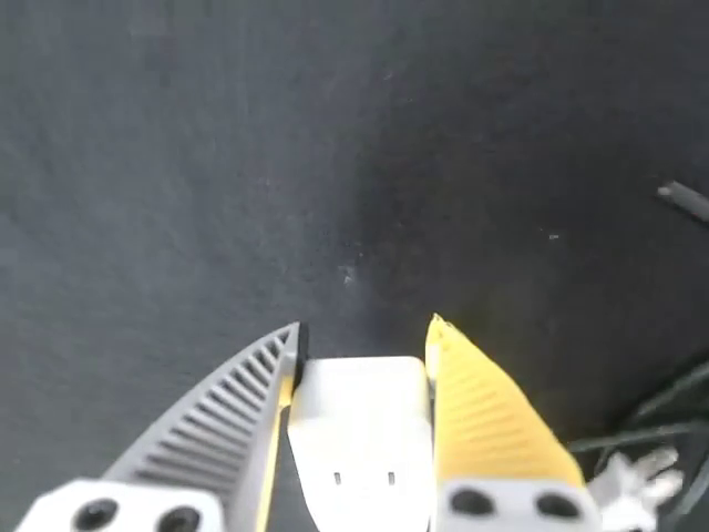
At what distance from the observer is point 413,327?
0.515ft

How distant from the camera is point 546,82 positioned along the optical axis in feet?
0.407

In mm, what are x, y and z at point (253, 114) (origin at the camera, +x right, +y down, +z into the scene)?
(-23, -37, 128)

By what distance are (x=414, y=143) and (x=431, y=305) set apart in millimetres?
50

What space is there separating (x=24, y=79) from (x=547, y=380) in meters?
0.173

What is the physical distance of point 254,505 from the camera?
0.083 meters

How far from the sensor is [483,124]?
12.9cm

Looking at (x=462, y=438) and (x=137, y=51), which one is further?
(x=137, y=51)

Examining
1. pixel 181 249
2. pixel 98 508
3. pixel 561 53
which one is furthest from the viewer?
pixel 181 249

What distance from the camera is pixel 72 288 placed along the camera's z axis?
15.1cm

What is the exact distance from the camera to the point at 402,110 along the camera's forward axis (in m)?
0.127

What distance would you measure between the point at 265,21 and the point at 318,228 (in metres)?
0.054

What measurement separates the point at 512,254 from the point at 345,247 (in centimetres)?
4.8

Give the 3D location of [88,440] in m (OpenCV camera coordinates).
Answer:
(-0.090, 0.064, 0.178)

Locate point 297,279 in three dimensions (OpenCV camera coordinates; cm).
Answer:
(-1.3, 0.6, 15.0)

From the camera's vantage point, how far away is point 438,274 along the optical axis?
0.487 feet

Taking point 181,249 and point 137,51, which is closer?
point 137,51

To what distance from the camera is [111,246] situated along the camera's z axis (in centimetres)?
14.5

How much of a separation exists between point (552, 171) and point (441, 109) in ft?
0.114

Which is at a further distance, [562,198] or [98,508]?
[562,198]

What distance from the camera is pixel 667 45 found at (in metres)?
0.120

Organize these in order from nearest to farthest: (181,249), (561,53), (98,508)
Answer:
(98,508)
(561,53)
(181,249)

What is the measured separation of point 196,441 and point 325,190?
73 mm
